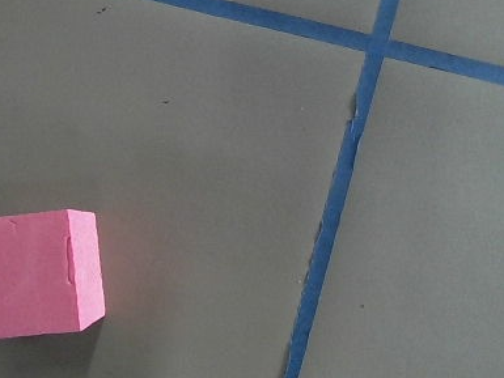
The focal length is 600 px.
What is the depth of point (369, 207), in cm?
35.2
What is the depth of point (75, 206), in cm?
35.7
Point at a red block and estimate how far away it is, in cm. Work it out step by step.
Location: (26, 271)
Opposite edges: (20, 214), (31, 334)
Size in the image = √((31 − 20)² + (334 − 214)²) = 121 px
True size ≈ 5.8 cm
Depth = focal length × true size / size in the image = 600 × 5.8 / 121 = 28.8 cm
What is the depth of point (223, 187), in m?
0.354
